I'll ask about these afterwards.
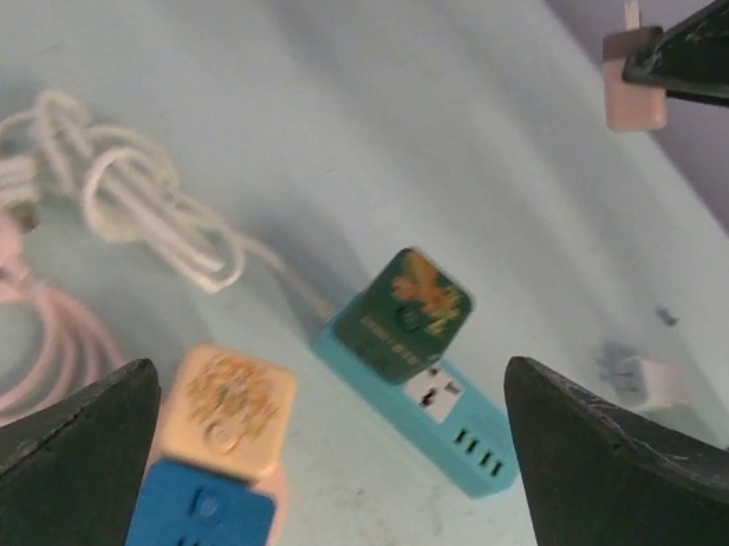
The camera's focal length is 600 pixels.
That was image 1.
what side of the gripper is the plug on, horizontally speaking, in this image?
left
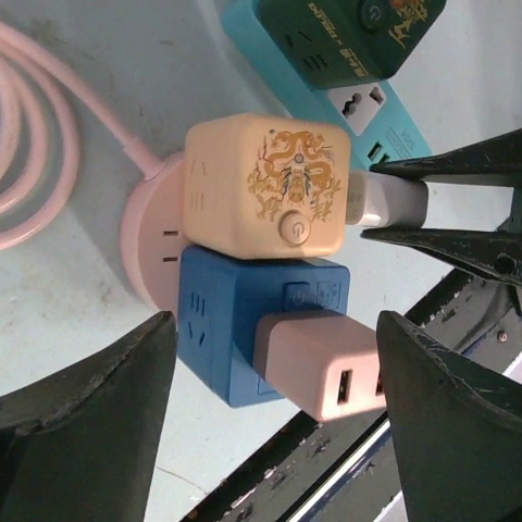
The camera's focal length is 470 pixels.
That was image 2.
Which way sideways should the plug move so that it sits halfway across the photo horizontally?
left
